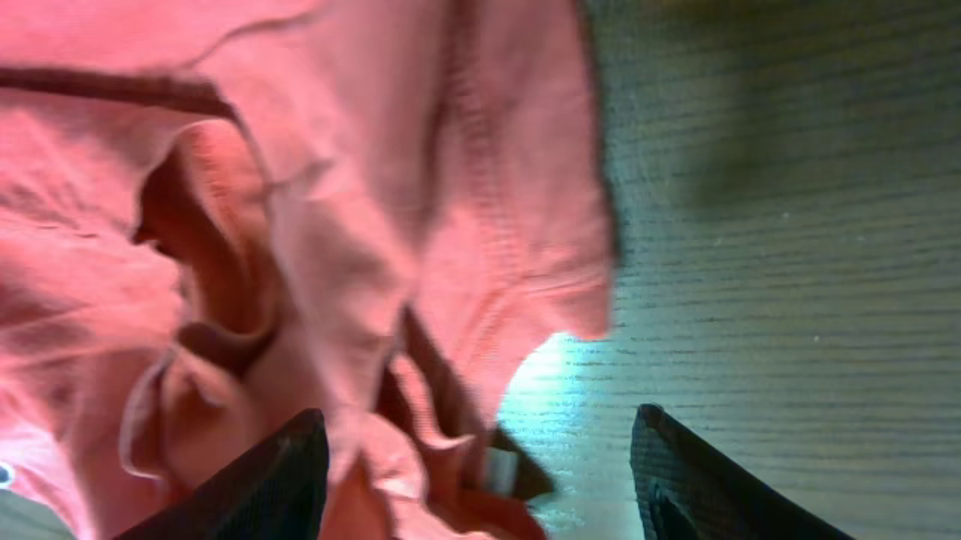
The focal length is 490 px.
**Should the end effector go left or right so it's aligned with the red cloth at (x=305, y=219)? Format: JSON**
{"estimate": "left"}

**How far should I advance the hand so its fingertips are level with the red cloth? Measure in centimeters. Format: JSON**
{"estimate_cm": 5.2}

